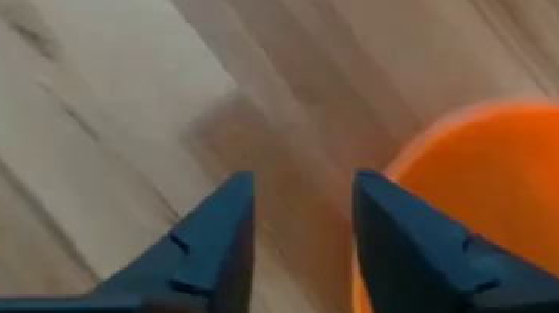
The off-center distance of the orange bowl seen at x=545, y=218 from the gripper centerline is 10.0 cm right.
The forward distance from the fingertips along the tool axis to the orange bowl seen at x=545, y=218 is 6.9 cm.
